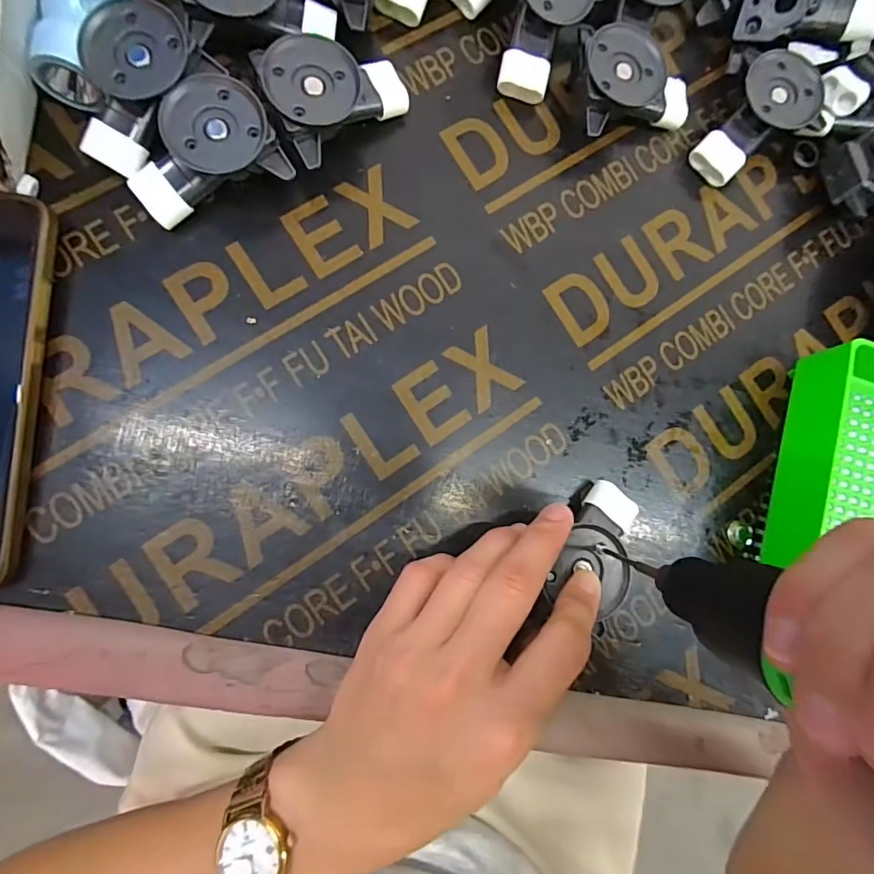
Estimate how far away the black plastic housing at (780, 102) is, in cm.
26.3
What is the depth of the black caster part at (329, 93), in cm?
22.7
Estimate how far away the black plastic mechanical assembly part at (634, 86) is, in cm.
25.2
